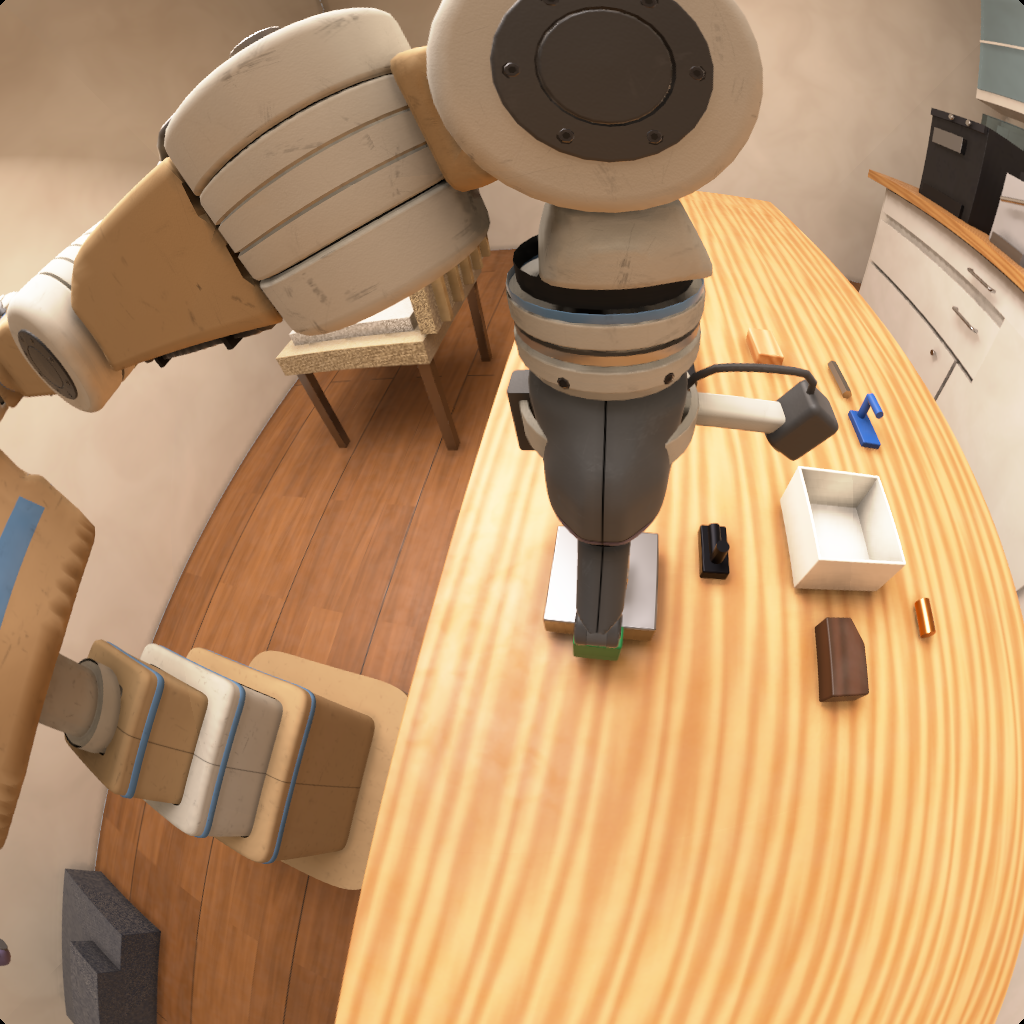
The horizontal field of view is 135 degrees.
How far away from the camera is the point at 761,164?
1.710m

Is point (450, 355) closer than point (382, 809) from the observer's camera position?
No

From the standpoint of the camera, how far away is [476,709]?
0.325 m

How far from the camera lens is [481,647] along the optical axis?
1.166 ft

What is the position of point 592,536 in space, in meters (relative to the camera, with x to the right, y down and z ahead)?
(0.027, 0.008, 0.146)

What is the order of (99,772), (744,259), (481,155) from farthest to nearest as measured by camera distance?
(744,259) → (99,772) → (481,155)

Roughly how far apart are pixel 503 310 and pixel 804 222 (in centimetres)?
211.3

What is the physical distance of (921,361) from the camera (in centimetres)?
128.4

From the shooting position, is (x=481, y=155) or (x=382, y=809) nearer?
(x=481, y=155)

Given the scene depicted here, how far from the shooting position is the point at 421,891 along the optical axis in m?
0.239

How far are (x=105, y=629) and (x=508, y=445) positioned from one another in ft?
5.304

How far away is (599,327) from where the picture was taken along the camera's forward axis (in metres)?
0.098

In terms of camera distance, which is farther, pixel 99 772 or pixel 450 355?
pixel 450 355

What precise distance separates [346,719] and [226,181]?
849 mm

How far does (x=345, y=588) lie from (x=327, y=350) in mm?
743

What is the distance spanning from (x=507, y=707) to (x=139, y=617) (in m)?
1.666

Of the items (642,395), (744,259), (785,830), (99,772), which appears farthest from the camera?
(744,259)

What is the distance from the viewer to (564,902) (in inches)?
8.87

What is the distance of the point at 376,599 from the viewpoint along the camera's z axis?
123.9 cm

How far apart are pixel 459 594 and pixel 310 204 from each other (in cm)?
34.8

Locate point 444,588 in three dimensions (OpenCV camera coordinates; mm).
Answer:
(-62, 70, 392)

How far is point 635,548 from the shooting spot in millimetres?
358

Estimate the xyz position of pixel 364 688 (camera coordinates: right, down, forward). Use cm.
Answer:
(-33.2, 39.8, 88.5)
